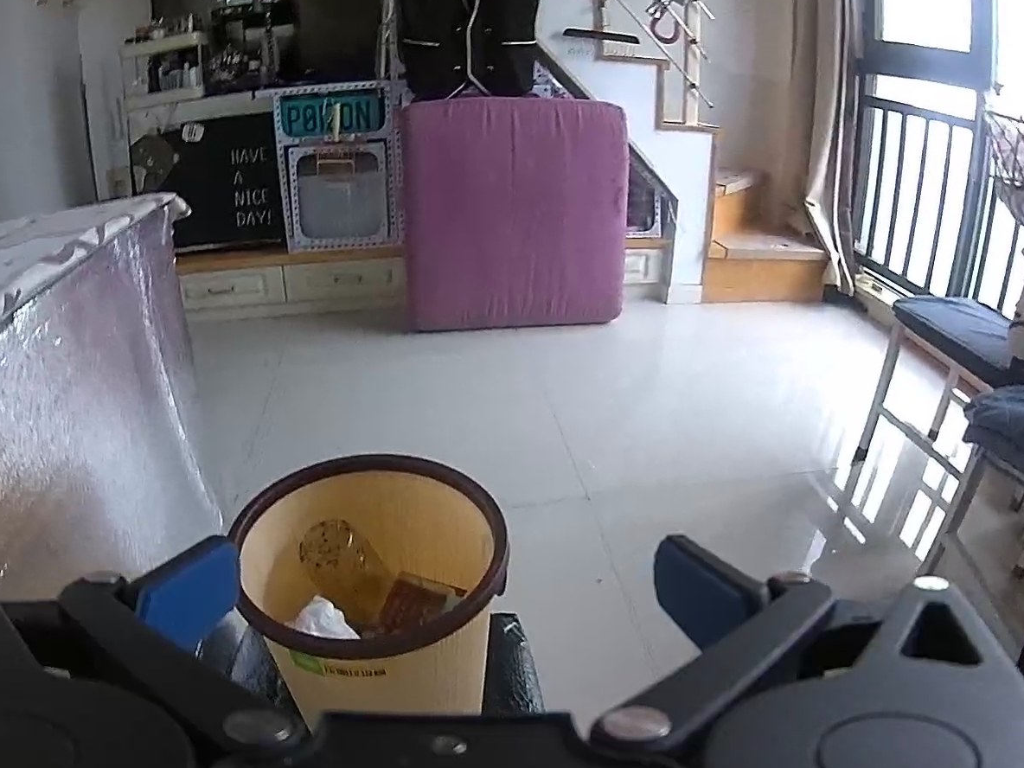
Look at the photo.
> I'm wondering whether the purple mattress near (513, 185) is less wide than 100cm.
Yes
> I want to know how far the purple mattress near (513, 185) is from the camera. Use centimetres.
196.5cm
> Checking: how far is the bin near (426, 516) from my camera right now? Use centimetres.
64.3cm
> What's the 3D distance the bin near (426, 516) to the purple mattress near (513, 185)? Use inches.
60.5in
